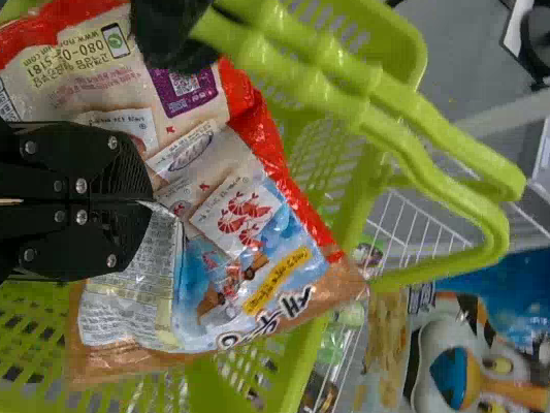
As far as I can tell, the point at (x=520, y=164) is 1.69 m from the camera.
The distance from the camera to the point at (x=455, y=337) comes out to 0.38 m.
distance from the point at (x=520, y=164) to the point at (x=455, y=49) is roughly 0.57 m
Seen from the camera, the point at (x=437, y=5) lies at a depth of 1.64 m.
